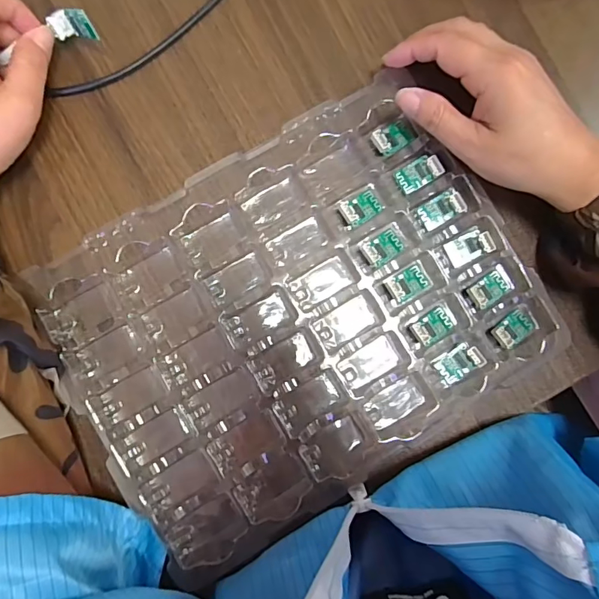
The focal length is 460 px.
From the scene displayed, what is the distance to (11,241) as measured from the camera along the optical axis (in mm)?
287

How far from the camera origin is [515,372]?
0.988 feet

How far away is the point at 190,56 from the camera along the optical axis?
0.302m

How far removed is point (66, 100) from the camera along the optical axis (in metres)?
0.297

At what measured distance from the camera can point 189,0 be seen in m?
0.306

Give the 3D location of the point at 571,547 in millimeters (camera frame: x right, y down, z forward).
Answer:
(99, 91, 167)

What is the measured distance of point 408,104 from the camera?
0.275 metres

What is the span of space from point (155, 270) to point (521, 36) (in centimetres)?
29.8

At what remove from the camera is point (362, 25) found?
1.027ft

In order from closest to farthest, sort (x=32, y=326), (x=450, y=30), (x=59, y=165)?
(x=32, y=326) < (x=450, y=30) < (x=59, y=165)

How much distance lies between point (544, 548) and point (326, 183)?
0.226m

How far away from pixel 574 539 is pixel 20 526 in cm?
23.6

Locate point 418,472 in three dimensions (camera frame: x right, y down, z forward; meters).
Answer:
(0.069, 0.101, 0.267)

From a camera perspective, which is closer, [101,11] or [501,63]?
[501,63]

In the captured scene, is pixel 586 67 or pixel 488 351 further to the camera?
pixel 586 67

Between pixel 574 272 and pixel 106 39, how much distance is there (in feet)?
1.094

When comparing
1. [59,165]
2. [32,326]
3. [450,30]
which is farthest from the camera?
[59,165]

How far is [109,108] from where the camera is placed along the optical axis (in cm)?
29.9

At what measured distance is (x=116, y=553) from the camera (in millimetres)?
260

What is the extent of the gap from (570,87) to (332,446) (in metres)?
0.297

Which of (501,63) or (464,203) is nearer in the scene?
(501,63)

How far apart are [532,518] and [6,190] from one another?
335 millimetres

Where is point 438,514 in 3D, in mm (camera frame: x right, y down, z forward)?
(64, 99, 210)
